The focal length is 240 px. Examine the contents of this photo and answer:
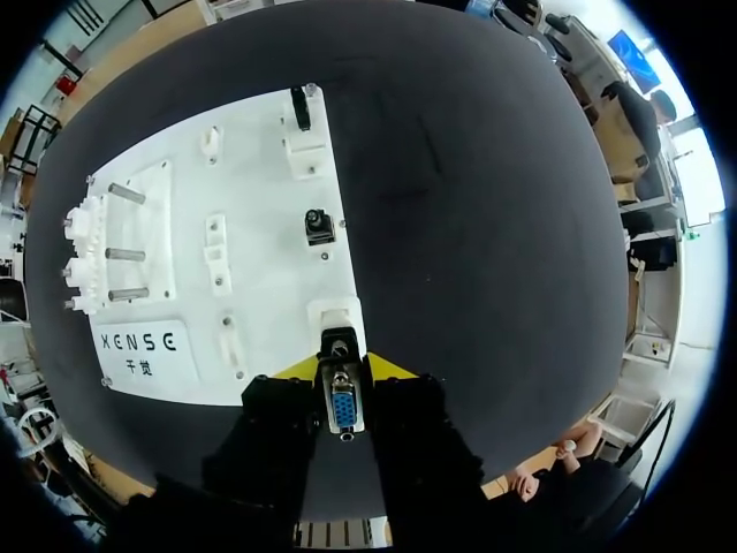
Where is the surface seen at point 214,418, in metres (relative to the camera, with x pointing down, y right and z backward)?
(0.131, -0.122, -0.157)

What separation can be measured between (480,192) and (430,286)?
0.309 feet

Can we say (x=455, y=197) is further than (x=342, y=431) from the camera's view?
Yes

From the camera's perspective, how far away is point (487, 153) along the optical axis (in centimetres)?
18.5

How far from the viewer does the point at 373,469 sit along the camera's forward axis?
17.1cm

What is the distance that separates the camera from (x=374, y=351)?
6.80 inches

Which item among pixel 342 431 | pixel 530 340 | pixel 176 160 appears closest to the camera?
pixel 342 431

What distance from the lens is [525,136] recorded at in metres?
0.190

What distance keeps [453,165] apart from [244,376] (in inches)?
9.32

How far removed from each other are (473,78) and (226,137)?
0.264 meters

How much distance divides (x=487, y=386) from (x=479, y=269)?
4.34 inches

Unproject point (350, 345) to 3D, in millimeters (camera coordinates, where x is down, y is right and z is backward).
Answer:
(34, -2, -106)

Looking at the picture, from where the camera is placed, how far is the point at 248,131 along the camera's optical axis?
16.0 centimetres

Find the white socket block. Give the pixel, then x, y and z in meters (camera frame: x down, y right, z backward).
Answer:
(335,317), at (0.026, -0.010, -0.130)

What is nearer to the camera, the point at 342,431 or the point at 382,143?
the point at 342,431

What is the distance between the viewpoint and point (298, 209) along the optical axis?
0.533ft

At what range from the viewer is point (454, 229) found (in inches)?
7.09

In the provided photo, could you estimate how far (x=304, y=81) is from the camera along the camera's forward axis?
0.566ft
